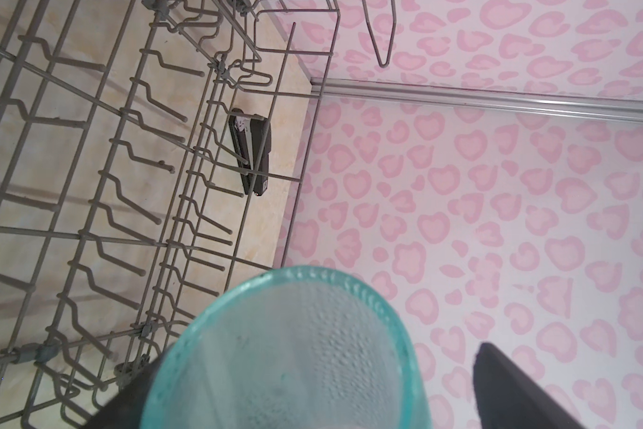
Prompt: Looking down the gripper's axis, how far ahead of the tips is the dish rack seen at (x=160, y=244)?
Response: ~25.9 centimeters

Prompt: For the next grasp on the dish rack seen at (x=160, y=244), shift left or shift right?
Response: left

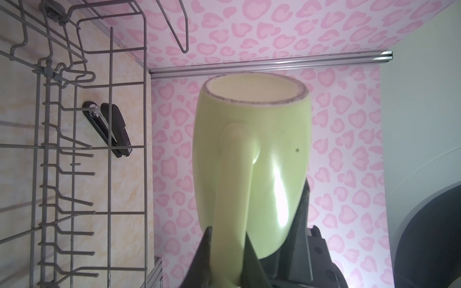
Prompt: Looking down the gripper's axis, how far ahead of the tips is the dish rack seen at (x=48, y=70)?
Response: ~21.3 centimeters

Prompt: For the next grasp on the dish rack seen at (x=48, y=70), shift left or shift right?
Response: left

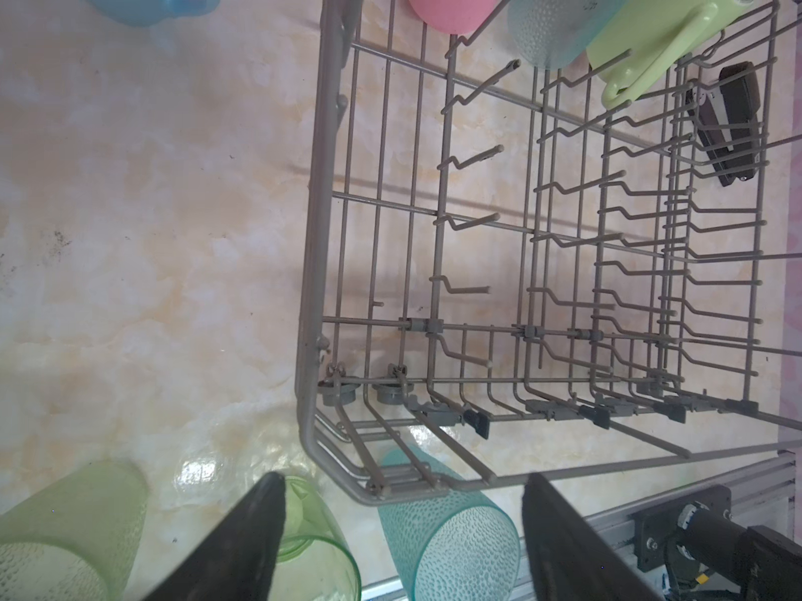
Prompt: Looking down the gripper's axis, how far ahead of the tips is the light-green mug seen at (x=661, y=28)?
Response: ~26.7 centimeters

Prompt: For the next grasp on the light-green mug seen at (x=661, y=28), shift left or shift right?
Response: right

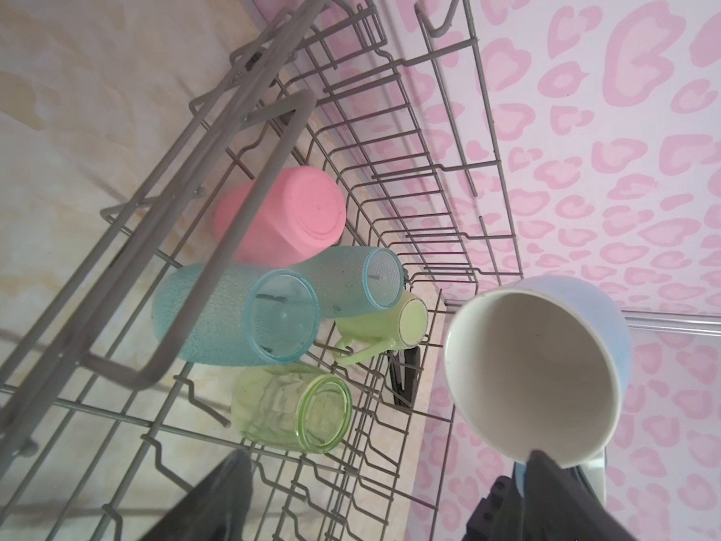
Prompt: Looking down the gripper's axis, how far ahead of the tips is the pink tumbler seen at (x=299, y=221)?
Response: ~16.7 centimeters

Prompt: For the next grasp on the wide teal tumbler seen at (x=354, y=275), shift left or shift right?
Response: left

